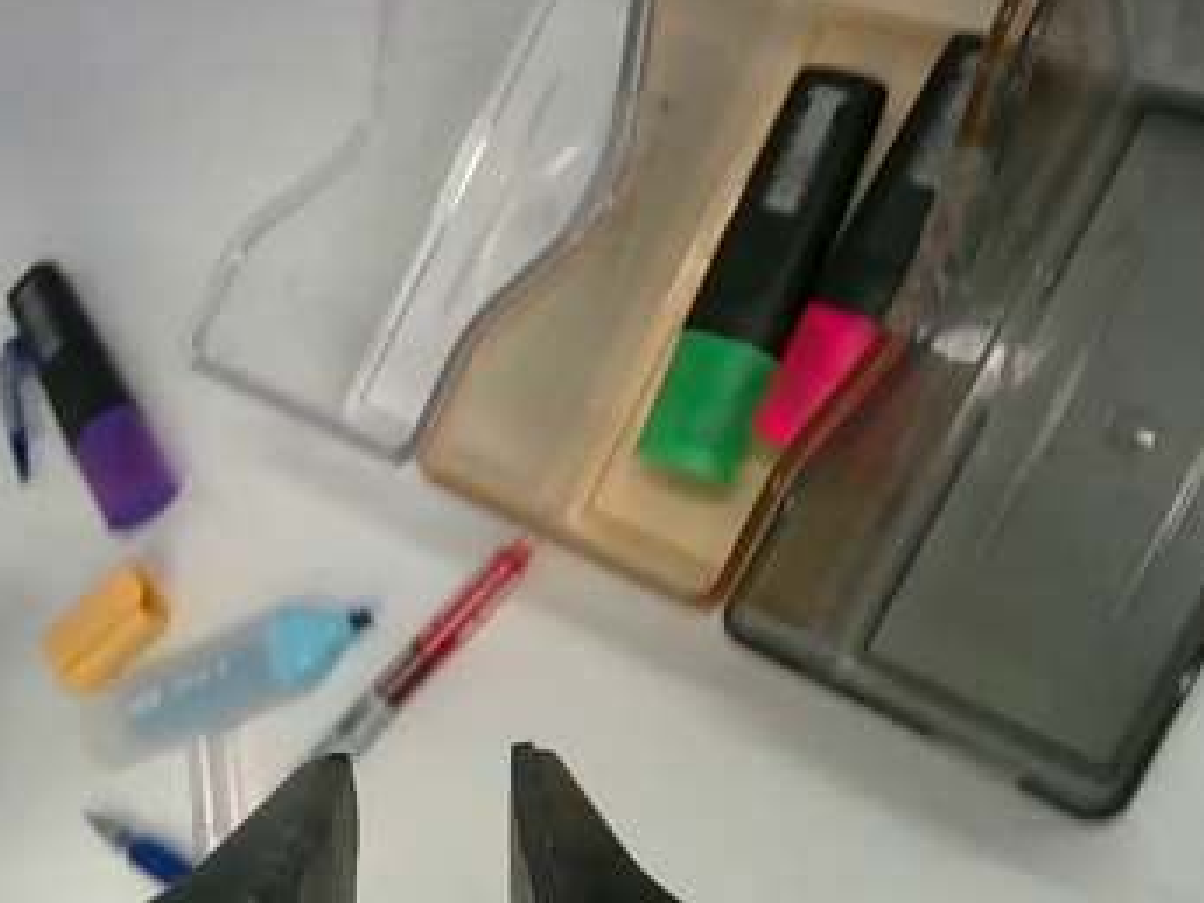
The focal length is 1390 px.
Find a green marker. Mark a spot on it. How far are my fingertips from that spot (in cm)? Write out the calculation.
Where the fingertips would meet: at (430, 784), depth ≈ 14.9 cm
Green marker: at (729, 295), depth ≈ 33.0 cm
Ahead = object depth − fingertip depth = 33.0 − 14.9 = 18.1 cm
Right of the fingertips ≈ 6.5 cm
Down from the fingertips ≈ -9.3 cm
Total distance = √(ahead² + right² + down²) = √(18.1² + 6.5² + (-9.3)²) = 21.4 cm
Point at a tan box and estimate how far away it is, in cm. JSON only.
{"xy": [754, 173], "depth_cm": 33.6}
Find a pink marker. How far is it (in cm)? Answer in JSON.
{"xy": [876, 267], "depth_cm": 31.1}
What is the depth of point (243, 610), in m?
0.406
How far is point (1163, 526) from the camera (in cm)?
29.0
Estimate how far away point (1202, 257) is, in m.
0.295
